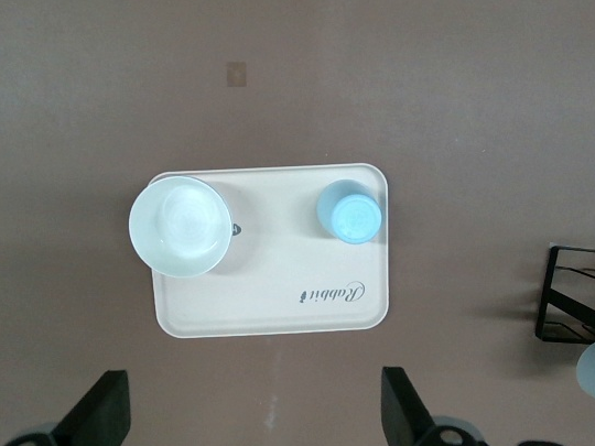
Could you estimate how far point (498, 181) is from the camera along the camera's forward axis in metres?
0.556

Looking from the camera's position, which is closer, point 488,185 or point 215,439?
point 488,185

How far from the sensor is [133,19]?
50.2 centimetres

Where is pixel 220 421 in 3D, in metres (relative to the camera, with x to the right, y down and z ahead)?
(-0.108, 0.278, 0.598)

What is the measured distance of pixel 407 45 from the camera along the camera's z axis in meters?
0.521

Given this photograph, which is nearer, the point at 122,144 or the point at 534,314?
the point at 122,144

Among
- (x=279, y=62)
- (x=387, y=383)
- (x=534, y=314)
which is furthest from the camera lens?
(x=534, y=314)

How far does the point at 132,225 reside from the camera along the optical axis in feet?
1.616

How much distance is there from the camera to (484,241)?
1.870 feet

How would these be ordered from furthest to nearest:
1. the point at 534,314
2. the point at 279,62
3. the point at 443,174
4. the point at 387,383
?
1. the point at 534,314
2. the point at 443,174
3. the point at 279,62
4. the point at 387,383

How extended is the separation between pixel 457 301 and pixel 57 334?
0.542 m

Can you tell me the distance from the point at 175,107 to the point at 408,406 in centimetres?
48.1

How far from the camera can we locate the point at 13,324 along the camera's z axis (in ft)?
1.842

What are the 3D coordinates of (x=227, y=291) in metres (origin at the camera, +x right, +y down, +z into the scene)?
(-0.093, 0.090, 0.566)

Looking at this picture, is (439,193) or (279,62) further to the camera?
(439,193)

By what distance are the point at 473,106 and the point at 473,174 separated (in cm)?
8.6

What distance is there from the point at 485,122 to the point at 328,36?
8.84 inches

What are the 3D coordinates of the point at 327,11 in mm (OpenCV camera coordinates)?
(36, -256, 511)

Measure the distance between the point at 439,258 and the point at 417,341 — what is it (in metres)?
0.120

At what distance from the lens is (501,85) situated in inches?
21.06

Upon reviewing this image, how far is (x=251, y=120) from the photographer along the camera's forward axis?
52.9cm

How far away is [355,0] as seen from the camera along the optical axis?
20.06 inches

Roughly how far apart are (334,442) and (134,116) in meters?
0.520
